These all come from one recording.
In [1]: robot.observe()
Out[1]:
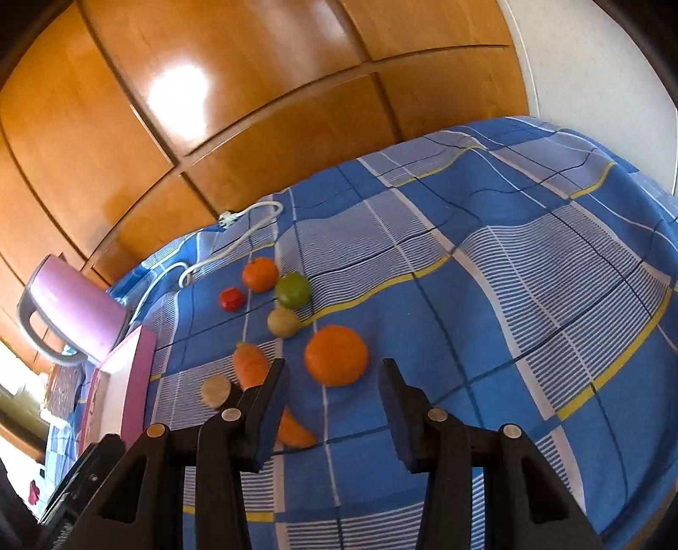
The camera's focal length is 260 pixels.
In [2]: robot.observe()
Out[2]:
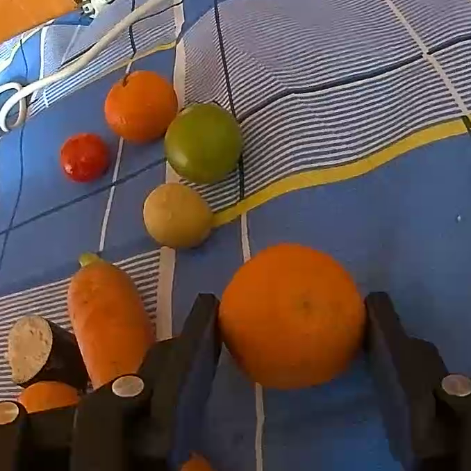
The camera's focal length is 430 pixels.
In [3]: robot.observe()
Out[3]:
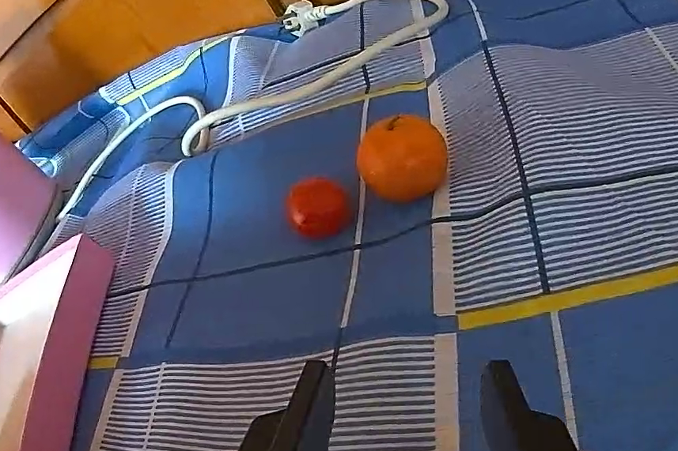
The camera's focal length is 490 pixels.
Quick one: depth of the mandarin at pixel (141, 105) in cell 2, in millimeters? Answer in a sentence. The mandarin at pixel (141, 105) in cell 2 sits about 203 mm away.
